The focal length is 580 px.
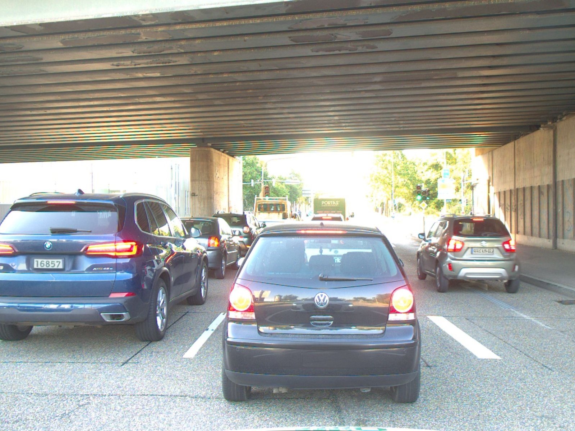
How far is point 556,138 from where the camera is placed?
21.2m

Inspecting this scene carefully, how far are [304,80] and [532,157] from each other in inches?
498

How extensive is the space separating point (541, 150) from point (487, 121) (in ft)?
8.32

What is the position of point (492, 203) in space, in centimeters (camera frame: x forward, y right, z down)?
(3107, 1111, -62)

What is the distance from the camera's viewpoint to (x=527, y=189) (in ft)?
81.6

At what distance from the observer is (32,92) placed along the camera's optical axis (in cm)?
1743

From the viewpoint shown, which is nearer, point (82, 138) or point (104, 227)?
point (104, 227)

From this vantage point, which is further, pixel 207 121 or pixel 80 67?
pixel 207 121

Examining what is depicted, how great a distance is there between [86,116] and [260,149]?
14.0 metres

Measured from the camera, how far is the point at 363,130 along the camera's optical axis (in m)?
26.6

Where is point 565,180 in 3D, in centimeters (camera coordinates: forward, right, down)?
(2032, 993, -121)

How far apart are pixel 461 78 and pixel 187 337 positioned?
12.0 metres

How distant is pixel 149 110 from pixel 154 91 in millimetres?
3577

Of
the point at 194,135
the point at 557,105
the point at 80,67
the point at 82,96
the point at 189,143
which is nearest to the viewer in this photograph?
the point at 80,67

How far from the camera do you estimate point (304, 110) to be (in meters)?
21.0

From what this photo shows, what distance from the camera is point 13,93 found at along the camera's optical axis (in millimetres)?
17590

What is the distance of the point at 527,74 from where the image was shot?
52.3 feet

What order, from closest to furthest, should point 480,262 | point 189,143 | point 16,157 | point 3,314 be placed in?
point 3,314
point 480,262
point 189,143
point 16,157

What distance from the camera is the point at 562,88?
17517 mm

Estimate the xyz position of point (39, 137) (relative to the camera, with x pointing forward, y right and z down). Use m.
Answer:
(28.06, -11.77, -3.52)

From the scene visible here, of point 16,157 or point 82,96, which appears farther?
point 16,157

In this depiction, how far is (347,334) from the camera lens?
168 inches

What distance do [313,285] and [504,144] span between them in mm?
26587
